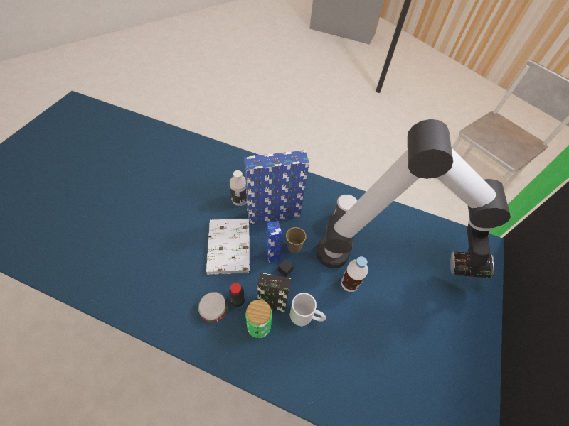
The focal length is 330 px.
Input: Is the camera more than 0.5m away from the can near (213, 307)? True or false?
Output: true
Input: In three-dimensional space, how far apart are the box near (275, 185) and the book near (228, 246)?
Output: about 0.265m
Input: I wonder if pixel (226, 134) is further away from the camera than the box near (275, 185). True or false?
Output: true
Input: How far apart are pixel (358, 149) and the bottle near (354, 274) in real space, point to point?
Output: about 1.937m
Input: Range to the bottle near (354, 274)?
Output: about 0.973m
